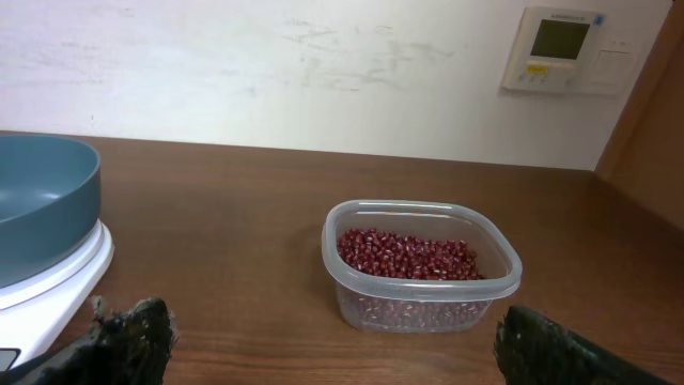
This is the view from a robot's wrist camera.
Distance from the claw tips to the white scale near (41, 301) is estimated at 11 inches.
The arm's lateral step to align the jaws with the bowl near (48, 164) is 11 inches to the left.
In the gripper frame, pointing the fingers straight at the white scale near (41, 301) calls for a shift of 9 inches to the left and 4 inches down.
